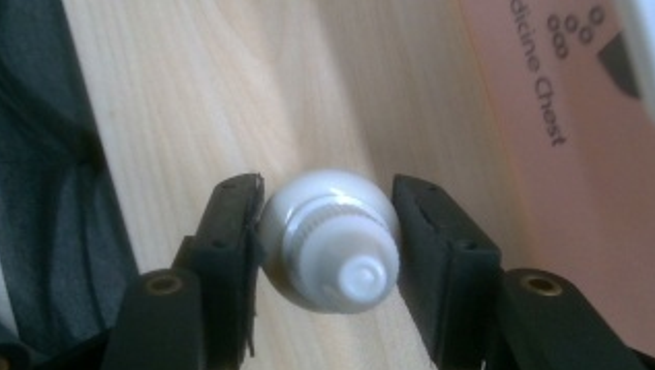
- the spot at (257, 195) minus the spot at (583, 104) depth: -0.021 meters
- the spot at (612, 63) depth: 0.106 meters
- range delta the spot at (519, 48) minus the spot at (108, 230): -0.114 meters
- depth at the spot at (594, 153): 0.121 meters
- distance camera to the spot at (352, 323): 0.159 meters
